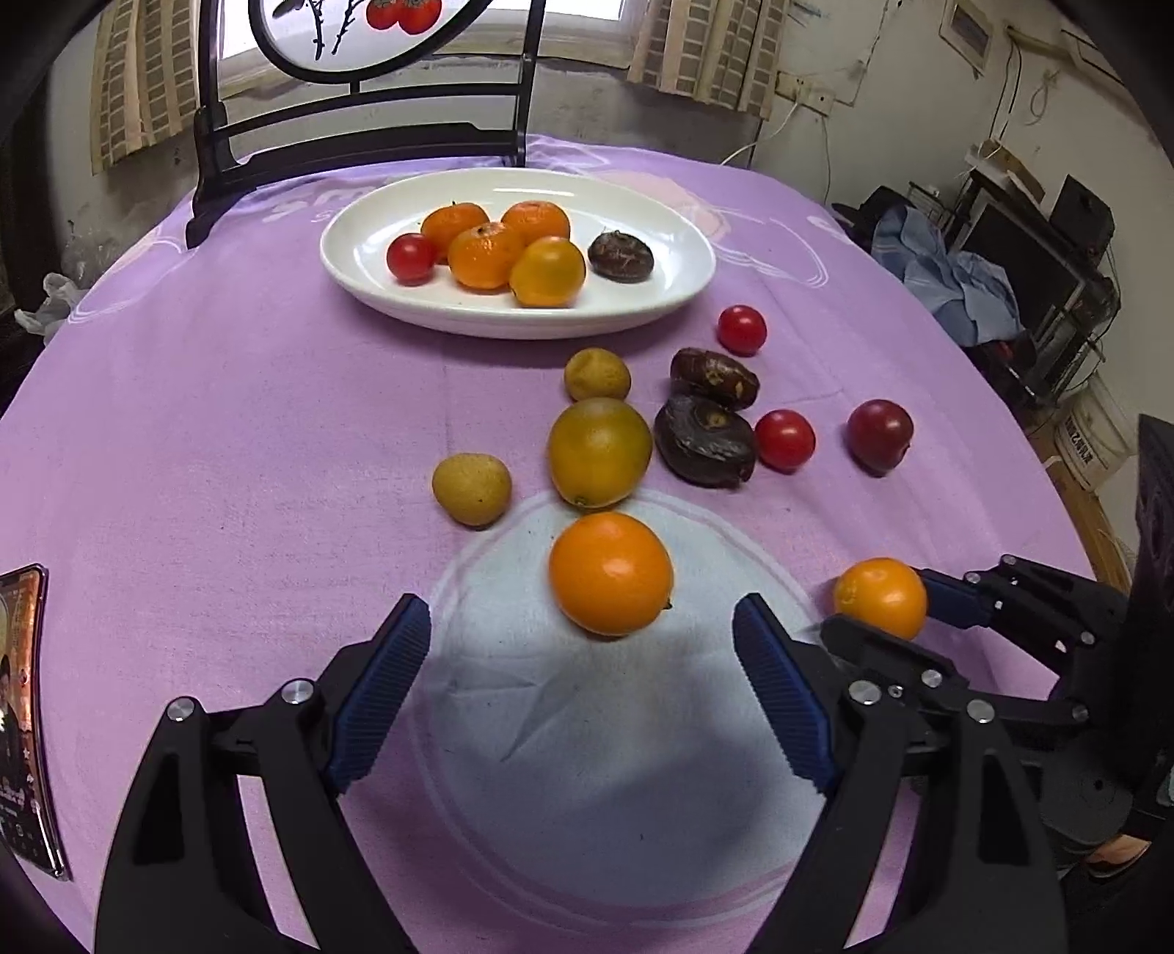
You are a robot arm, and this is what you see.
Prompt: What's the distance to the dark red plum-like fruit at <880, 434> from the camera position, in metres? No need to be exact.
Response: 0.19 metres

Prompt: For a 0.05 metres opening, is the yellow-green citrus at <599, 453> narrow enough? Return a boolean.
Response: true

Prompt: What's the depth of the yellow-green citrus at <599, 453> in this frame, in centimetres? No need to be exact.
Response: 15 centimetres

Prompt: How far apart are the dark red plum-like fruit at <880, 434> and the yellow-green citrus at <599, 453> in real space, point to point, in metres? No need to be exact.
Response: 0.16 metres

